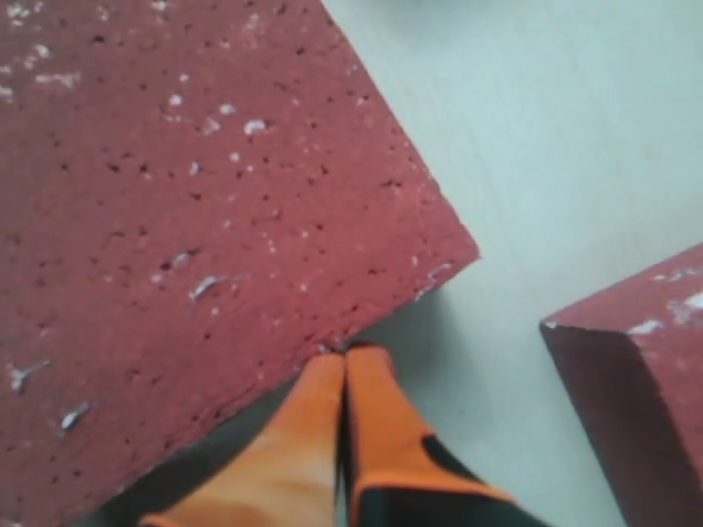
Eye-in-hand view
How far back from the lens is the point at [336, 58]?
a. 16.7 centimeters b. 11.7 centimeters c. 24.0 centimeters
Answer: b. 11.7 centimeters
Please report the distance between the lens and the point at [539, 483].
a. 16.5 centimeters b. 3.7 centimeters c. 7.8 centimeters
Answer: a. 16.5 centimeters
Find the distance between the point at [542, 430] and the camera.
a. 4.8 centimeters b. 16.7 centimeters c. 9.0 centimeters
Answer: b. 16.7 centimeters
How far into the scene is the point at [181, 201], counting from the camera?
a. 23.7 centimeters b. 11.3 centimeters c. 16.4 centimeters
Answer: b. 11.3 centimeters
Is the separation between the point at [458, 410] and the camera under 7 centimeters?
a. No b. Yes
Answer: a. No
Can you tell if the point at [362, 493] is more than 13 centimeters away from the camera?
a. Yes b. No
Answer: b. No
